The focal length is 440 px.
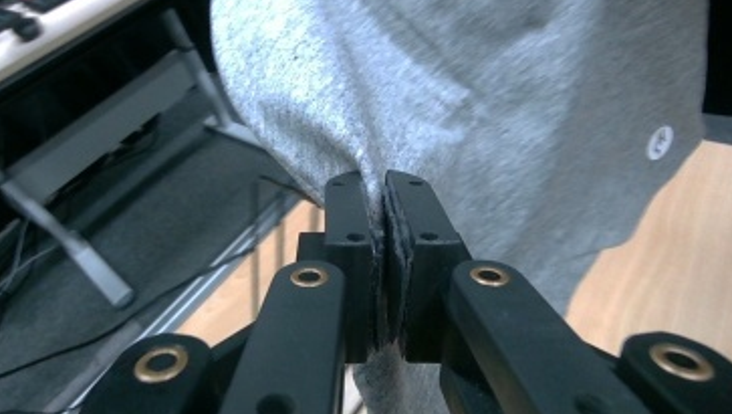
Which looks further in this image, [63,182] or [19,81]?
[63,182]

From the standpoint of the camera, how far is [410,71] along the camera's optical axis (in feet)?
0.488

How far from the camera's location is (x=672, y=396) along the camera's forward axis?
54 mm

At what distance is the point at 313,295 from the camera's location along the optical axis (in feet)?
0.227

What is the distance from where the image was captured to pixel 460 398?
7.4 centimetres

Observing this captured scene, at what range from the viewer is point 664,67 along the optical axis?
0.623 feet

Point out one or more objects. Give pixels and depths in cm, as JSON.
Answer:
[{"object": "small round white logo", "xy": [658, 142], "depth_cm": 20.3}]

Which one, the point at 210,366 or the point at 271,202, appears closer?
the point at 210,366

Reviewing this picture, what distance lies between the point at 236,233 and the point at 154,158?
2.264 ft

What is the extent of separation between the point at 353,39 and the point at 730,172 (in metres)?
0.484

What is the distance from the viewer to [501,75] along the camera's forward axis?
167mm

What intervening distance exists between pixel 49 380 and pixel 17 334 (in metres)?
0.257

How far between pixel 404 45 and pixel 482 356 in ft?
0.378

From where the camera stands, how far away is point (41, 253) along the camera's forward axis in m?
1.577

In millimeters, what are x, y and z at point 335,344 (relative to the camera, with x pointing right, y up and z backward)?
(-4, -19, -59)

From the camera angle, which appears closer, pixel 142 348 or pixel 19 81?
pixel 142 348

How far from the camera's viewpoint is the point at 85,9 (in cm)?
100.1

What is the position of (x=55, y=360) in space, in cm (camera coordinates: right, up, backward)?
(-93.7, -46.3, -125.2)
